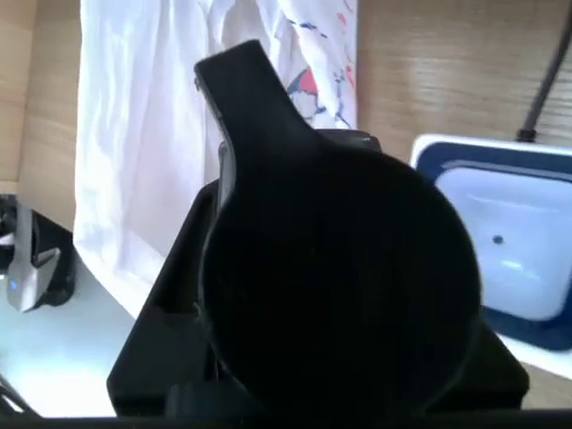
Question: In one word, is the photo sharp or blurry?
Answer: Blurry

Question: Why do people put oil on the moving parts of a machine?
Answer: Oil reduces friction, so the parts move smoothly and wear out more slowly.

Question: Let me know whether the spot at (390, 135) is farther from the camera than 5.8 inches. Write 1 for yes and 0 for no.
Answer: 1

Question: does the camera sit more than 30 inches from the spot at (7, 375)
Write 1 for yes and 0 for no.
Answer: 1

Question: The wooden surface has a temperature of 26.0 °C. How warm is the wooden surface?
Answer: 26.0 °C

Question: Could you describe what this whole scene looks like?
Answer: A large black shape, round with a straight arm sticking out of it, fills the middle of the view. Behind it is a wooden surface with a crumpled white plastic or cloth-like item that has red and blue markings. To the right is a white and dark blue object with rounded corners, and a dark cable runs above it.

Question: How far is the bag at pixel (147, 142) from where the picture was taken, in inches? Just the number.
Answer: 12.9

